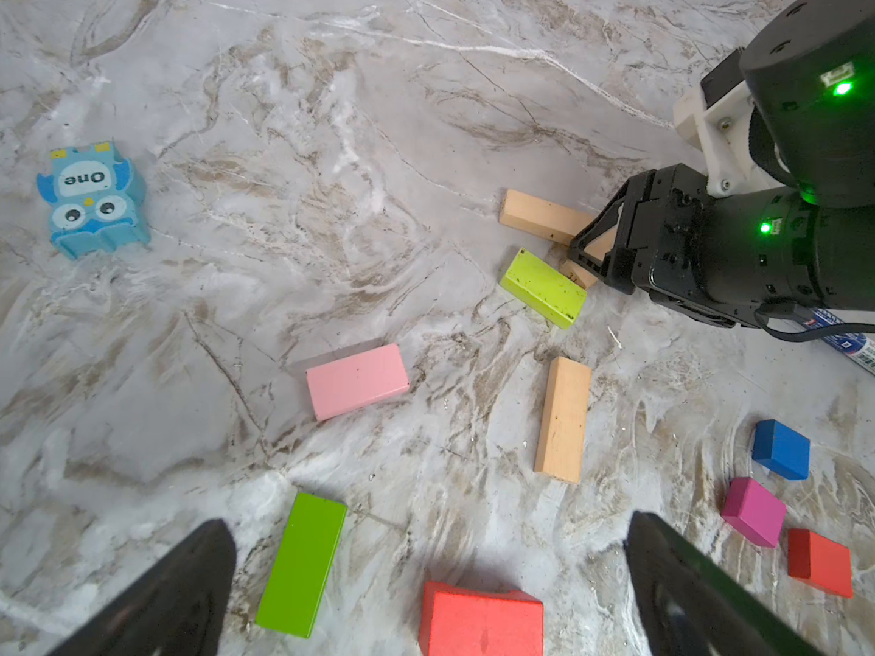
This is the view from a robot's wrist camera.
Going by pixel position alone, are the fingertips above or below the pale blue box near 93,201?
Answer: below
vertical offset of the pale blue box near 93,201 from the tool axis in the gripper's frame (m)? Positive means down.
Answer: -0.027
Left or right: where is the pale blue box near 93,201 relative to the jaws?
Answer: left
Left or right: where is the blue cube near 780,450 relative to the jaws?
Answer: right
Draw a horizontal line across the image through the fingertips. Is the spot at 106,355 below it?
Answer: no
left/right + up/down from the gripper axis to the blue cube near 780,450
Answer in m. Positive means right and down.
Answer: (0.252, 0.128)
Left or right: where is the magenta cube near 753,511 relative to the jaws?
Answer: right
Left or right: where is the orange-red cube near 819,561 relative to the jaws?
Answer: right
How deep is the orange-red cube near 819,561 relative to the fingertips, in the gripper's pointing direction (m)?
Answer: 0.109
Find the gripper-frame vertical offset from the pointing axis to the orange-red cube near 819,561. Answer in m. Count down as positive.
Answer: 0.173
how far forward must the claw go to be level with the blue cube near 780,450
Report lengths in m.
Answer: 0.157
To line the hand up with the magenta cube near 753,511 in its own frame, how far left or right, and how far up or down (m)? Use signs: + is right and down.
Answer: (0.216, 0.148)
